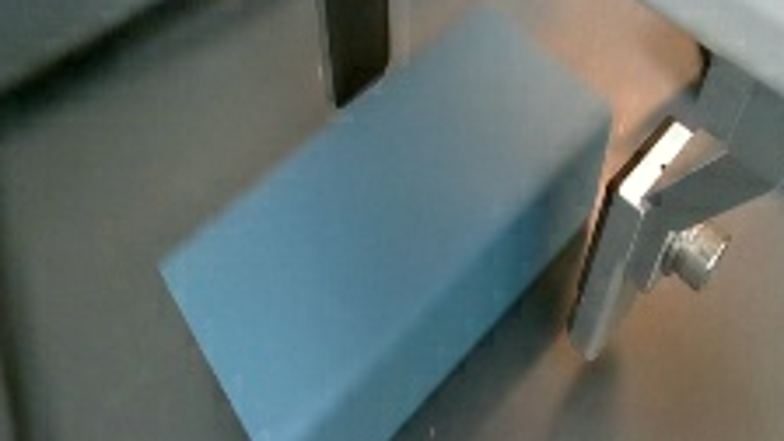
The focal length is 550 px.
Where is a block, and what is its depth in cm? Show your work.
Location: (327, 306)
Edge pixels: (231, 398), (562, 67)
Size in the image = sqrt((562 - 231)^2 + (398 - 67)^2) = 468 px
Physical size: about 9.9 cm
Depth = focal length * physical size / size in the image = 550 * 9.9 / 468 = 11.6 cm
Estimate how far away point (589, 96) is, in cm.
13.5
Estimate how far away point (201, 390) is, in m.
0.14
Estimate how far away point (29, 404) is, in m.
0.14
